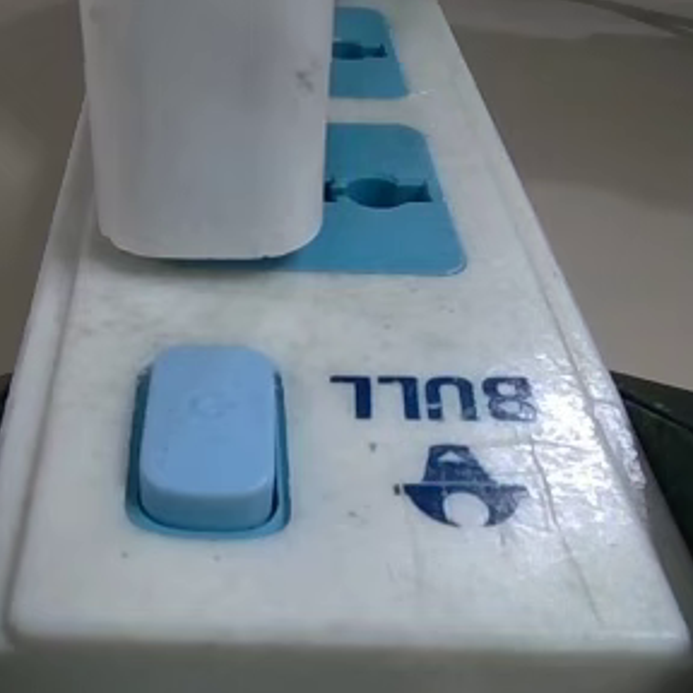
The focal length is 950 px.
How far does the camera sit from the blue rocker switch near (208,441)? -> From the viewpoint of this photo, the blue rocker switch near (208,441) is 7.7 cm away.
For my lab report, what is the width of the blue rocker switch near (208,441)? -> The width of the blue rocker switch near (208,441) is 1.3 cm.
